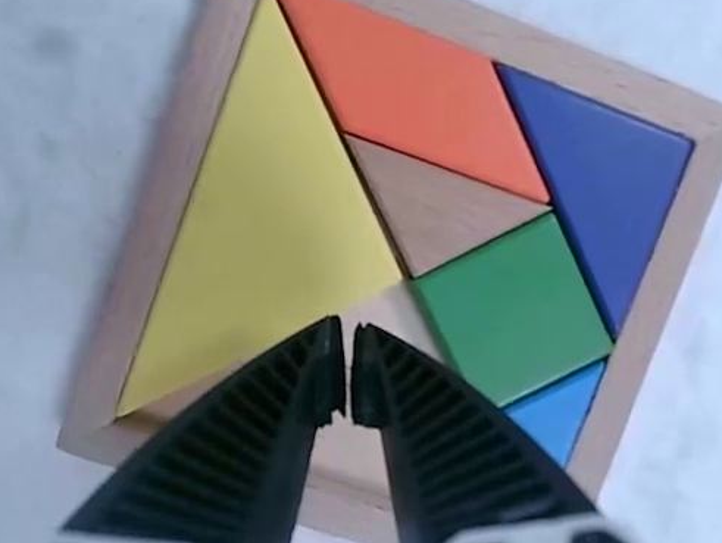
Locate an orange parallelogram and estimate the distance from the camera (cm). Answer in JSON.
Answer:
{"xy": [409, 77], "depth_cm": 14.9}

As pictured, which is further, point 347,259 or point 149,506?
point 347,259

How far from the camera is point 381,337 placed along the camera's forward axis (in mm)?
126

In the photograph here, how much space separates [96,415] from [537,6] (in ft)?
0.46

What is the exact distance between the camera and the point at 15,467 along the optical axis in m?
0.16

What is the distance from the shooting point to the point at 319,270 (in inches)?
6.04

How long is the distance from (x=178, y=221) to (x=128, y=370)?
0.04 meters

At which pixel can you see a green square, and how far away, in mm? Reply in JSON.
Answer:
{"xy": [512, 308], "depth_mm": 152}

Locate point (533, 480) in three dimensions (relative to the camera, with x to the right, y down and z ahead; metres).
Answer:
(0.023, 0.028, 0.089)

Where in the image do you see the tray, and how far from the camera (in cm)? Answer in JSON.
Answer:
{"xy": [168, 255], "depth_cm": 15.2}

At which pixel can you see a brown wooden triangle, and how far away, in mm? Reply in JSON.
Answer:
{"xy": [453, 211], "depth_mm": 151}

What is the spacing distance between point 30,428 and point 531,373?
0.12 metres

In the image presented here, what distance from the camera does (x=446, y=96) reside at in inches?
5.89

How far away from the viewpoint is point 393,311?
0.15 metres

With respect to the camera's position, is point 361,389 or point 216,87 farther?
point 216,87

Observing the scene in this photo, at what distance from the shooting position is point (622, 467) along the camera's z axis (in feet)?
0.53

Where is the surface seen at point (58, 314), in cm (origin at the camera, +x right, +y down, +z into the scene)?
(-7.0, 1.0, 15.6)

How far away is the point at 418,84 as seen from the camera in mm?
149

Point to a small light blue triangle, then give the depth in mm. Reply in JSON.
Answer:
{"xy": [556, 411], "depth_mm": 155}

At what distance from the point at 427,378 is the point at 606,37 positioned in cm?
9.7

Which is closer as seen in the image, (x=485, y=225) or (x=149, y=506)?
(x=149, y=506)

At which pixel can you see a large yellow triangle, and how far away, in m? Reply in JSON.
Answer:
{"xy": [271, 234], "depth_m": 0.153}

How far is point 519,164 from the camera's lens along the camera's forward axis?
0.15 metres
